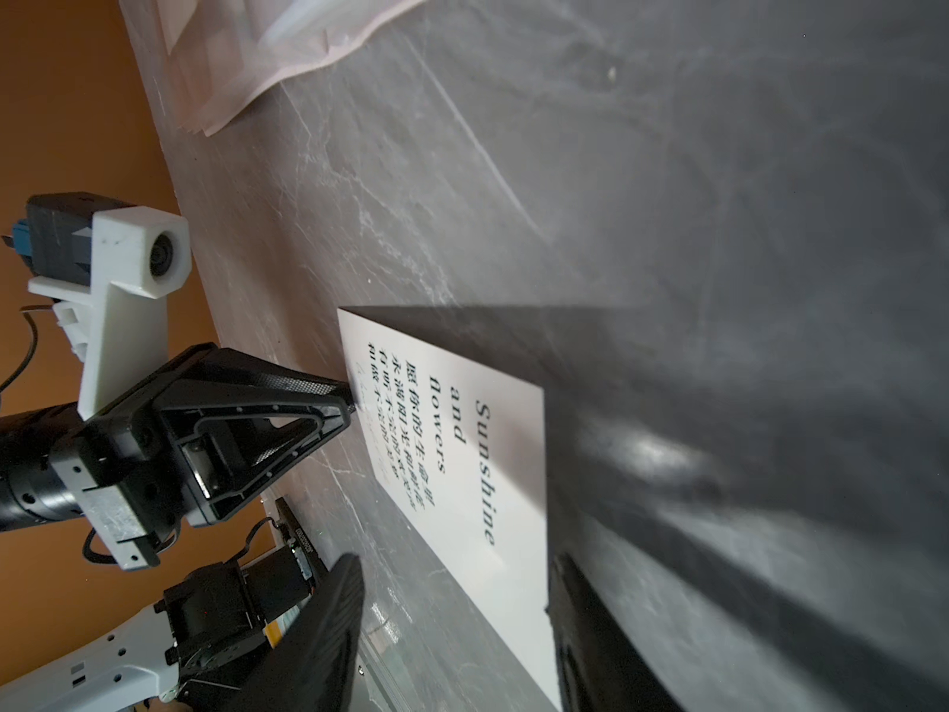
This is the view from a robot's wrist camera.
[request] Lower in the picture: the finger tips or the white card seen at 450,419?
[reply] the finger tips
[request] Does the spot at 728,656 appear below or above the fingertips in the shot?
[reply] below
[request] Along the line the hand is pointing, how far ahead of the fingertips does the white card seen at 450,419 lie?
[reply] 57 millimetres
